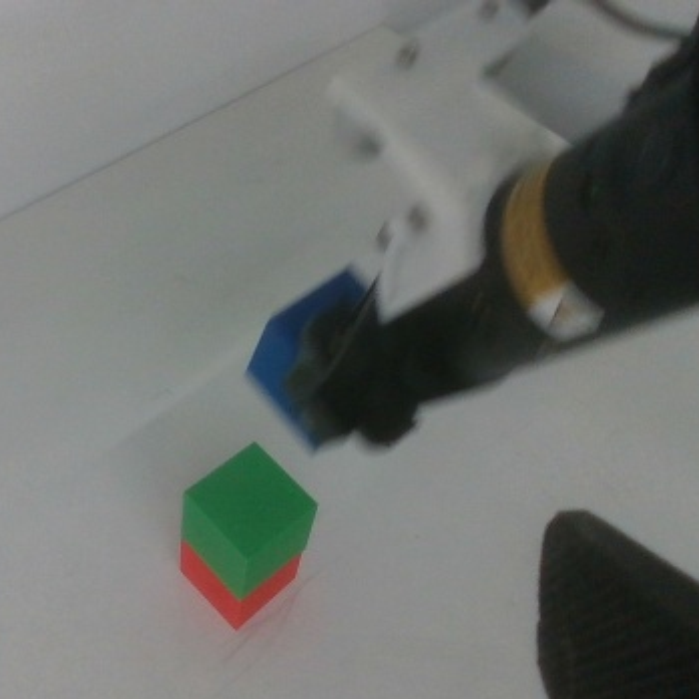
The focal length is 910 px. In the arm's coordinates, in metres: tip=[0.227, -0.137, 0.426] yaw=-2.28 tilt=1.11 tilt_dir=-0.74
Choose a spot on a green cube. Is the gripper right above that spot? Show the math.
Green cube: pixel (250, 501)
Spot straight below the gripper: below the image
Error right in the image: about 0.010 m
Error up in the image: about 0.205 m
Image right, in the arm's axes = (cos(yaw), sin(yaw)) = (cos(-2.28), sin(-2.28)) = (-0.651, -0.759)
Image up, in the arm's axes = (-sin(yaw), cos(yaw)) = (0.759, -0.651)
Move = error right * image right + error up * image up = 0.010 * (-0.651, -0.759) + 0.205 * (0.759, -0.651) = (0.149, -0.141) m
New position = tip + move = (0.227, -0.137) + (0.149, -0.141) = (0.376, -0.278) m
Length of the move = sqrt(0.149^2 + (-0.141)^2) = 0.205 m
Lined up (within 0.02 m)? 0.205 >= 0.02, so no
